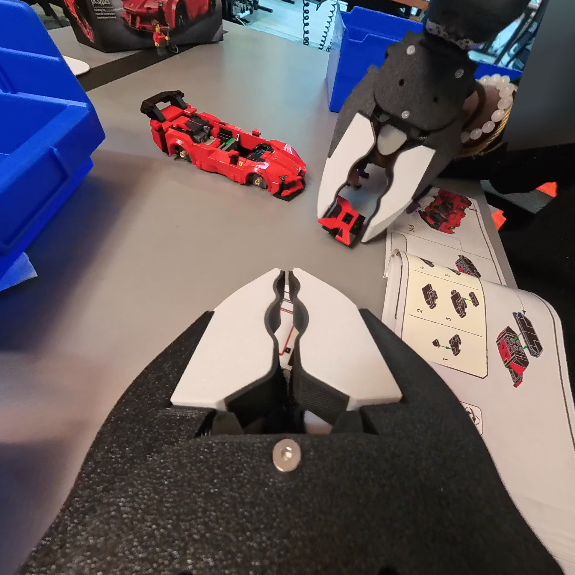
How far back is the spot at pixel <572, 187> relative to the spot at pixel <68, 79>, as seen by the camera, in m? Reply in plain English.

The spot at pixel <572, 187> sits 0.071 m further back.

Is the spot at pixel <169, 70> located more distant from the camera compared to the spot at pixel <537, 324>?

yes

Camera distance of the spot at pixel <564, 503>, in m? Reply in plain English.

It's about 0.138 m away.

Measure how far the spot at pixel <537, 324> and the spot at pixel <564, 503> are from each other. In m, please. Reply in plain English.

0.110 m

